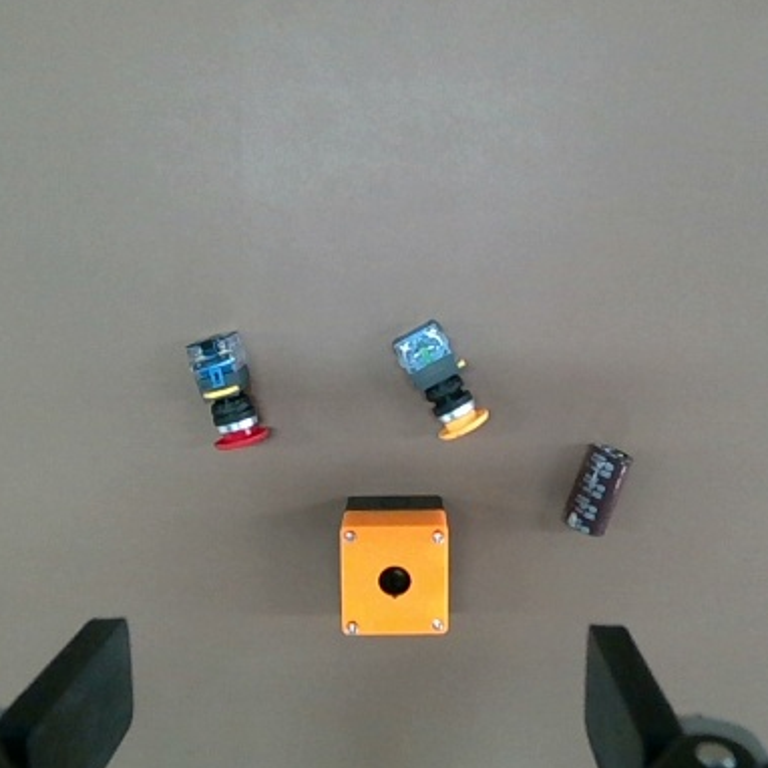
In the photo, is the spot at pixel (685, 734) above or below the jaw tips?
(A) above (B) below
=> (B)
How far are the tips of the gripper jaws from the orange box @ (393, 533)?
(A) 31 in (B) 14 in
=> (B)
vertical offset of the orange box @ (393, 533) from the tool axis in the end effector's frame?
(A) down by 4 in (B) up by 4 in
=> (A)
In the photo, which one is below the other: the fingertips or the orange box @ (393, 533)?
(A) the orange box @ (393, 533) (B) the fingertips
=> (B)
